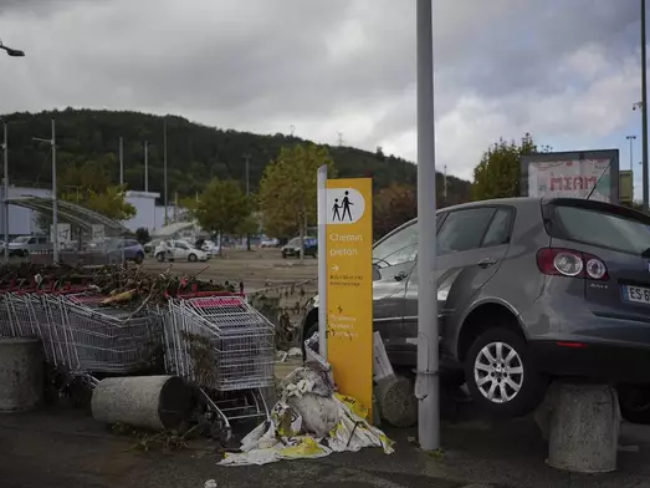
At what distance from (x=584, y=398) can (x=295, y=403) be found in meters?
2.33

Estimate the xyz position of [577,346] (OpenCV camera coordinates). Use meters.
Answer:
(1.83, 0.74, 5.71)

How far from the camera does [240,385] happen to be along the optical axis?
22.3 ft

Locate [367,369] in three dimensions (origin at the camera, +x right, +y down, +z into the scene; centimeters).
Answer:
(38, 111, 702)

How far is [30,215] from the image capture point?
79694mm

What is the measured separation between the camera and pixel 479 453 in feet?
21.0

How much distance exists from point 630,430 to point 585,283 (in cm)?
223

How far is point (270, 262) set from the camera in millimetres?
52955

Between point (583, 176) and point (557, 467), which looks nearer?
point (557, 467)

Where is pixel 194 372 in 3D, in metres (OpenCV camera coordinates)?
(-1.15, 1.14, 6.95)

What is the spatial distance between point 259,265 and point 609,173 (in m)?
30.3

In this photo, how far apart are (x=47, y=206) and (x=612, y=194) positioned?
25.8m

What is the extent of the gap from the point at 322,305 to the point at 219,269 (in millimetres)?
32612

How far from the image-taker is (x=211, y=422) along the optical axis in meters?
6.85

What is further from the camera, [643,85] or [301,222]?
[301,222]

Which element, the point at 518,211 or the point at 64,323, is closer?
the point at 518,211

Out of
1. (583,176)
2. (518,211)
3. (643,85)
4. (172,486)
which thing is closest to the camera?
(172,486)

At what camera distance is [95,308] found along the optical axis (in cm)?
774

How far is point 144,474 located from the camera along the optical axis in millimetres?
5823

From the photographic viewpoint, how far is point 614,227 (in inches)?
251

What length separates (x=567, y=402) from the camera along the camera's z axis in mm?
5906

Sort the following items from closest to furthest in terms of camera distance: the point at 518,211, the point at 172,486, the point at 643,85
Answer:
the point at 172,486, the point at 518,211, the point at 643,85

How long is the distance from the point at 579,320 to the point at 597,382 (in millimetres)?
572
